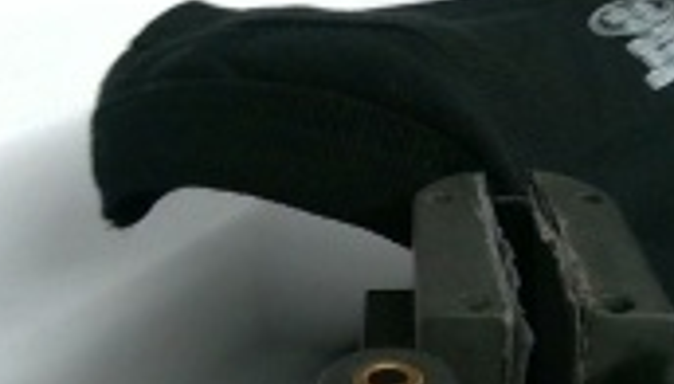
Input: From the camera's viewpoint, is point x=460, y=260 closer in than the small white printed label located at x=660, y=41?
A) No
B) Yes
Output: B
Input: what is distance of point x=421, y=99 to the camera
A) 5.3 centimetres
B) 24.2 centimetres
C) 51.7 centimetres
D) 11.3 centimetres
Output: D
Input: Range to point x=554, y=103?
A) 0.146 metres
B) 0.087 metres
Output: A
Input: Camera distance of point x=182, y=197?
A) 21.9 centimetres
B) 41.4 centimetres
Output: A
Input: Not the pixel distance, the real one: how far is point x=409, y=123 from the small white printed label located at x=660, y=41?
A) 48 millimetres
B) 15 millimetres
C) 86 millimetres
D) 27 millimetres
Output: C
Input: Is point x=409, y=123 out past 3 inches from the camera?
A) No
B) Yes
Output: B
